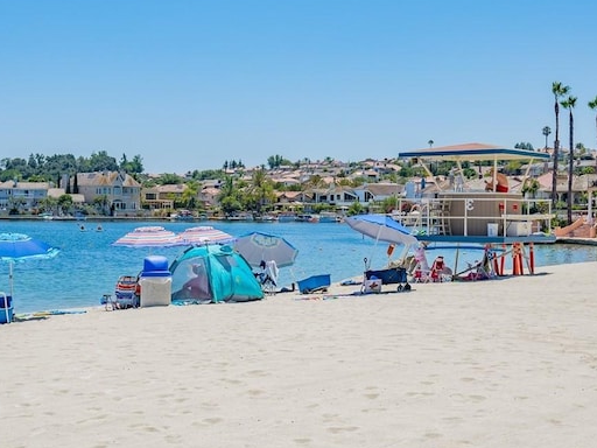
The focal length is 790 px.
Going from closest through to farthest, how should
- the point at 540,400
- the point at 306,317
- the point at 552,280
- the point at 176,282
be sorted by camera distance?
the point at 540,400 < the point at 306,317 < the point at 176,282 < the point at 552,280

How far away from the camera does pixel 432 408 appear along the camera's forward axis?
8.92 metres

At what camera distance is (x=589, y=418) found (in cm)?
859

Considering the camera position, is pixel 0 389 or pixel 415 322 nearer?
pixel 0 389

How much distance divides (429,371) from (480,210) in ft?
50.6

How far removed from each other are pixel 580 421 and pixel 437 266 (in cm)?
1714

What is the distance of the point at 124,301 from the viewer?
1968cm

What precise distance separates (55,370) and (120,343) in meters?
2.34

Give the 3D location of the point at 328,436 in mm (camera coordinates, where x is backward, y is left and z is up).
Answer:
(-7990, -300, -2152)

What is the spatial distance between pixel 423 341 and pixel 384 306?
5.28m

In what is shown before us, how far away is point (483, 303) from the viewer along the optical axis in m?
18.4

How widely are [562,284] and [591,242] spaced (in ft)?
122

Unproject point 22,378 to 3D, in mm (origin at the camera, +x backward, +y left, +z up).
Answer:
(-10756, 3780, -2118)

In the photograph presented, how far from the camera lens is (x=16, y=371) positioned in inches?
442

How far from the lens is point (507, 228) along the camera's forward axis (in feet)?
83.1

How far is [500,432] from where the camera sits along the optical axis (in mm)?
8085

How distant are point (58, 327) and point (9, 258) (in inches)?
98.2

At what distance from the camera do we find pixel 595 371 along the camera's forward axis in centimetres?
1076

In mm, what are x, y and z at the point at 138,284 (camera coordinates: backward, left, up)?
(-19888, 4059, -1521)

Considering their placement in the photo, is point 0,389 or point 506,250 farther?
point 506,250

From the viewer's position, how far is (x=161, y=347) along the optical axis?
13155 millimetres

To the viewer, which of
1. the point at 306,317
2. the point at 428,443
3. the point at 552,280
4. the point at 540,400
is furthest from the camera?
the point at 552,280

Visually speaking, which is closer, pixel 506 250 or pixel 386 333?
pixel 386 333
